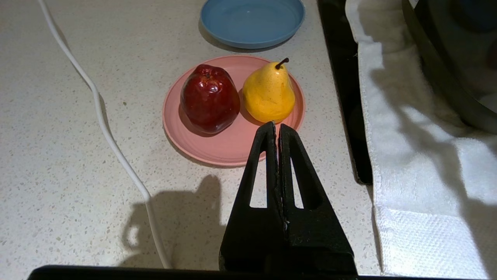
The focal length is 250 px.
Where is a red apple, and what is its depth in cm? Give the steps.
Position in the image: (209, 94)
Edges: (193, 72), (227, 126)
Apparent size = √((227 − 193)² + (126 − 72)²) = 64 px
True size ≈ 7.9 cm
Distance from the camera = focal length × true size ÷ apparent size = 250 × 7.9 ÷ 64 = 30.9 cm
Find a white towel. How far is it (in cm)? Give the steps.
Position in the image: (433, 156)
Edges: (368, 146), (479, 131)
Apparent size = √((479 − 368)² + (146 − 131)²) = 112 px
True size ≈ 15.5 cm
Distance from the camera = focal length × true size ÷ apparent size = 250 × 15.5 ÷ 112 = 34.6 cm
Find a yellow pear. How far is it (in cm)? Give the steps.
Position in the image: (268, 90)
Edges: (243, 96), (292, 88)
Apparent size = √((292 − 243)² + (96 − 88)²) = 50 px
True size ≈ 6.5 cm
Distance from the camera = focal length × true size ÷ apparent size = 250 × 6.5 ÷ 50 = 32.5 cm
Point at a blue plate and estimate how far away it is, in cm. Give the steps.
Position in the image: (247, 23)
Edges: (202, 24), (301, 24)
Apparent size = 301 − 202 = 99 px
True size ≈ 18.8 cm
Distance from the camera = focal length × true size ÷ apparent size = 250 × 18.8 ÷ 99 = 47.5 cm
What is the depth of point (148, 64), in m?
0.44
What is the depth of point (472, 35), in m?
0.29
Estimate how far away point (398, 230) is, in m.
0.28
